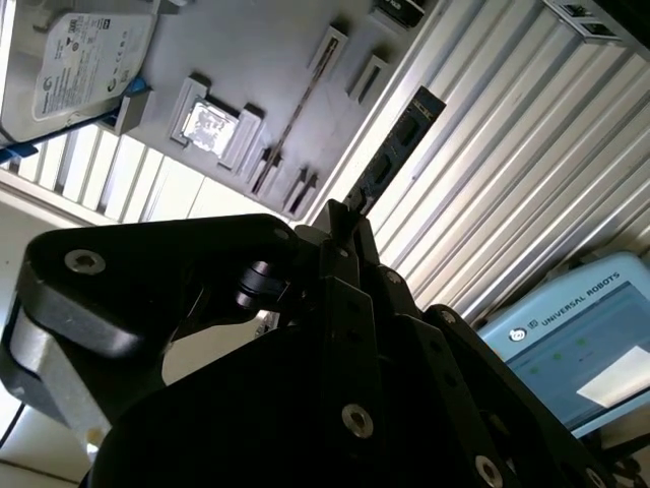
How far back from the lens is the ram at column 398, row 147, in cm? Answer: 13.7 centimetres
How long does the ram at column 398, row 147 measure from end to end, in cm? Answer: 4.1 centimetres
